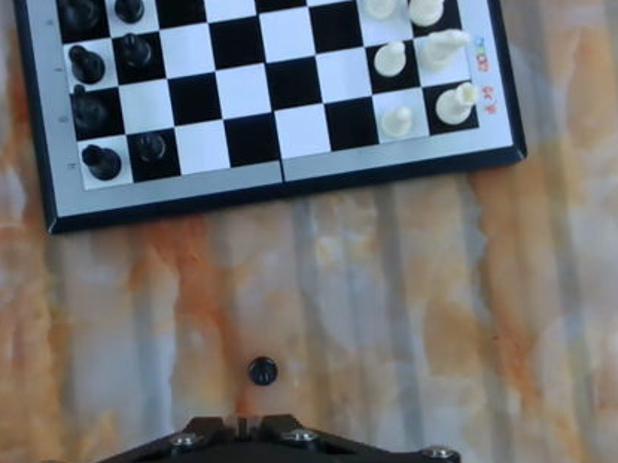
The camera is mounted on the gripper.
Operator: How far away does the surface at (x=306, y=256) sit from the point where this was shot?
Robot: ~0.317 m.
Operator: How far away does the surface at (x=82, y=2) sit from the point where this was shot?
Robot: ~0.299 m.
Operator: How far away does the surface at (x=447, y=299) sit from the point where this was shot?
Robot: ~0.320 m.
Operator: How far away does the surface at (x=134, y=243) sit from the point where this was shot?
Robot: ~0.312 m.
